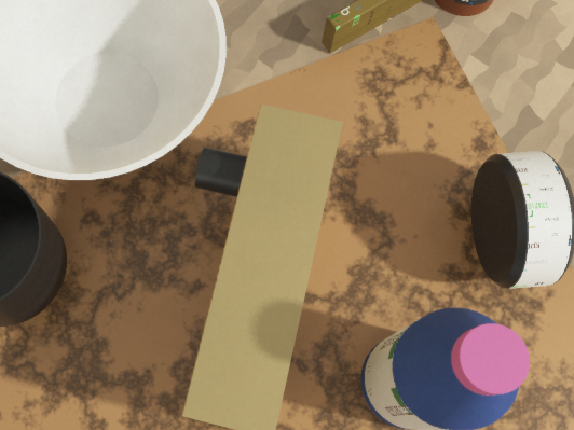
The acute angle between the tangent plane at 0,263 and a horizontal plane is 0 degrees.
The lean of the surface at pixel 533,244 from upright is 56 degrees.
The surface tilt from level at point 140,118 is 0 degrees.
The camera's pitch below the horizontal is 73 degrees.
